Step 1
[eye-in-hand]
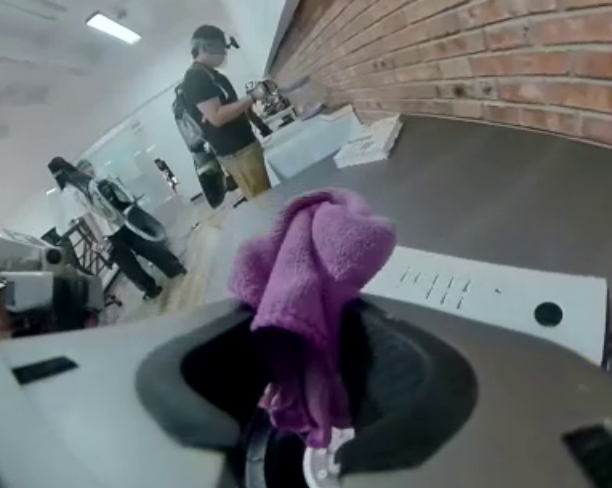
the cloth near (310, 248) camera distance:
9.7 centimeters.
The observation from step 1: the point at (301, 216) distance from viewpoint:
10.5 centimeters.
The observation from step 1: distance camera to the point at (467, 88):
46.4 centimeters.
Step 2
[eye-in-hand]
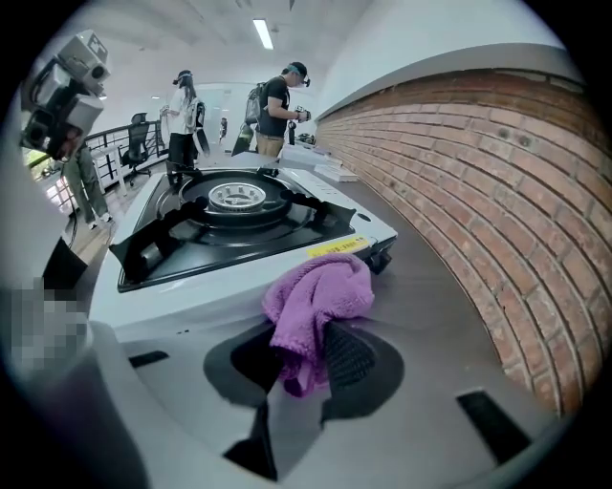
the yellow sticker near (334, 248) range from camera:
13.0 centimeters.
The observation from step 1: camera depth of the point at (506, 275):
18.4 centimeters.
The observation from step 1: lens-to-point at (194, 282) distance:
222.9 centimeters.
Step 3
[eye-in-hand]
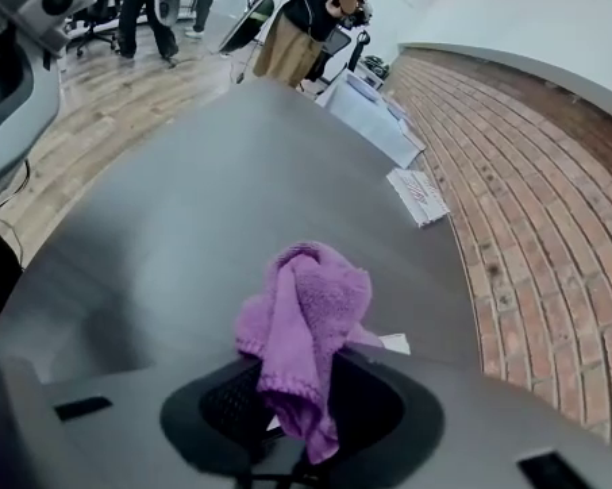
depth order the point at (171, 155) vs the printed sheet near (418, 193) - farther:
The printed sheet near (418, 193).
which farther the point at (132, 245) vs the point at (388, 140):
The point at (388, 140).
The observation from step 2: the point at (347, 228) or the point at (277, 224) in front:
The point at (277, 224).
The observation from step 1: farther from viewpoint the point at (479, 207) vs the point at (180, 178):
The point at (180, 178).
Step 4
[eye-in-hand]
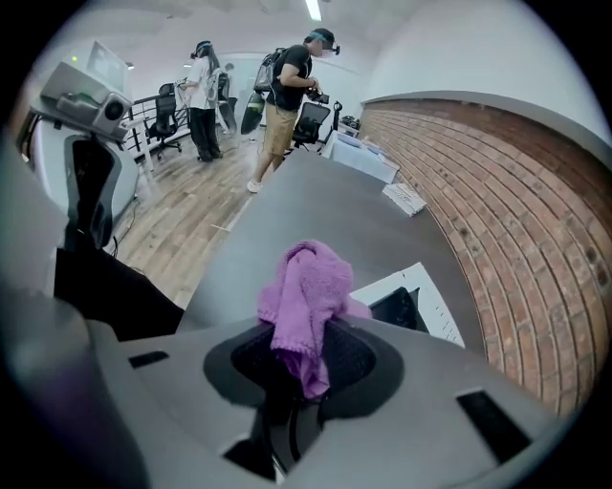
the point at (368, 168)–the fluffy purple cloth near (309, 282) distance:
131.6 centimeters.
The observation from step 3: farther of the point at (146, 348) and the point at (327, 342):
The point at (146, 348).
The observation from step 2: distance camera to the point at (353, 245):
14.1 centimeters.
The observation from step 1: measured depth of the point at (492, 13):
25.6 centimeters.
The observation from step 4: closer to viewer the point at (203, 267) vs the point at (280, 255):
The point at (280, 255).
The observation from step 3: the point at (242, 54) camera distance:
233.0 centimeters.
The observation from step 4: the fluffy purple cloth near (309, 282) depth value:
9.7 centimeters.
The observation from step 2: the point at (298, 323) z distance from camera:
7.8 centimeters.
